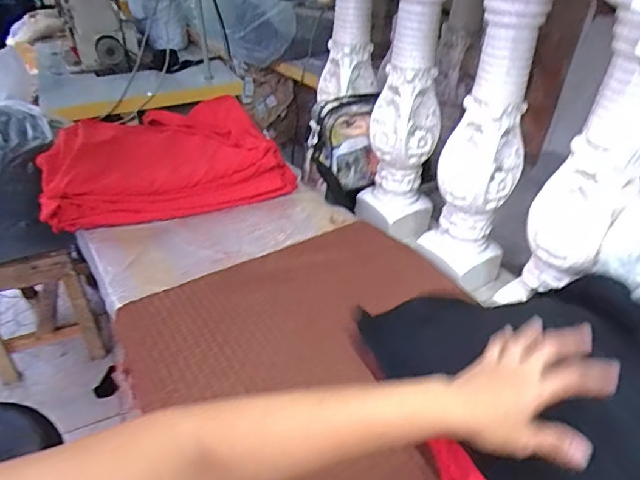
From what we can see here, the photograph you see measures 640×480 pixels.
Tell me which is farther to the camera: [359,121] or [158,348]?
[359,121]

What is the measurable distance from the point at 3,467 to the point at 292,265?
58.6 cm

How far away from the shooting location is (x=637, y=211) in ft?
2.165

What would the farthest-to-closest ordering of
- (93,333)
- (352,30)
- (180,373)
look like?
(93,333), (352,30), (180,373)

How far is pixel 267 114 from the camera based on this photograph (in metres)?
1.788

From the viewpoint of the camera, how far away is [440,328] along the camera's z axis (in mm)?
740

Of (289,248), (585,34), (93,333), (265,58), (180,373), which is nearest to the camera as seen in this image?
(180,373)

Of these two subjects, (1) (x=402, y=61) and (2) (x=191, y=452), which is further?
(1) (x=402, y=61)

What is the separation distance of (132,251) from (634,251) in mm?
826

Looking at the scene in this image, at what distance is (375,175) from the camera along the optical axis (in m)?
1.073

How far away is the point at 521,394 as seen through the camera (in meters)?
0.446

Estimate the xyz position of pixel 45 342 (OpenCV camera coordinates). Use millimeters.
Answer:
(-819, 306, 1432)

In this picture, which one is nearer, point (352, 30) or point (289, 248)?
point (289, 248)

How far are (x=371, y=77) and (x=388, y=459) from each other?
84.3cm

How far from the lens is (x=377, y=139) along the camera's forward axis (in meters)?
0.990

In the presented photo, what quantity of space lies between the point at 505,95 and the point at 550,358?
458 mm

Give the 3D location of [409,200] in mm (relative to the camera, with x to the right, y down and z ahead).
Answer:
(200, -87, 1065)

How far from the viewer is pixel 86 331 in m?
1.446

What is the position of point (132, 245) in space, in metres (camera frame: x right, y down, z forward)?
(-0.364, 0.010, 0.934)

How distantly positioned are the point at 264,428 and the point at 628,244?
55.3 cm

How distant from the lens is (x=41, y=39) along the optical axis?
68.65 inches

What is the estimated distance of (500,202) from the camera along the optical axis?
85.7cm

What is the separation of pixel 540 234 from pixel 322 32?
1.012 m
